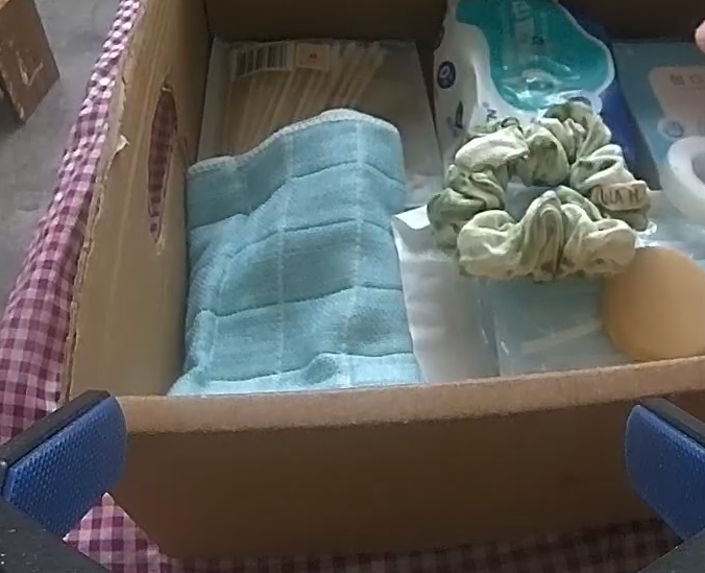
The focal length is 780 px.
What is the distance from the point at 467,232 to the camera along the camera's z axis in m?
0.259

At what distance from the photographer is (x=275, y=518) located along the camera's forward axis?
0.728ft

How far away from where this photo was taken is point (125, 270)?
0.757 ft

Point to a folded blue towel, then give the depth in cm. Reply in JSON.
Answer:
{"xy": [291, 253], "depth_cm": 28.9}

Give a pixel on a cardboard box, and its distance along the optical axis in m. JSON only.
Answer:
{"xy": [374, 451], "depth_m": 0.182}

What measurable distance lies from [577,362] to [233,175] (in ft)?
0.520

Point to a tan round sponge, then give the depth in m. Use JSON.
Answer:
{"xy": [661, 315], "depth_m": 0.275}

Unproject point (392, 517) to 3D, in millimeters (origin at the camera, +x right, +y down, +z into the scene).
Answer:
(12, 69, 227)

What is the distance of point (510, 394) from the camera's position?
6.80 inches

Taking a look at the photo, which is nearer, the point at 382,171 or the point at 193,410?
the point at 193,410

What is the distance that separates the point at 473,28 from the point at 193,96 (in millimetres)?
136

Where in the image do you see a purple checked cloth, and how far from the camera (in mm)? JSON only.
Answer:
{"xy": [41, 263], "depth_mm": 306}

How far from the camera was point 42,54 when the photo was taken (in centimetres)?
105.7

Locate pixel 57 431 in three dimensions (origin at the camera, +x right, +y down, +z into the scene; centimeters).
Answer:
(-4.3, 2.2, 10.8)

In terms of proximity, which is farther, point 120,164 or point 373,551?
point 373,551

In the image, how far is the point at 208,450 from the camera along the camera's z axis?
0.177 meters

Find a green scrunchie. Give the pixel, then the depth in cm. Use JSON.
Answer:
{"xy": [531, 200], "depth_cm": 27.4}

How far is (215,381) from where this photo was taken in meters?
0.276

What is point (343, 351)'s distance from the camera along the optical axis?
270mm

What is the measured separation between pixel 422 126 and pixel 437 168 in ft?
0.092

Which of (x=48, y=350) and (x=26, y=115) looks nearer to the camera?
(x=48, y=350)
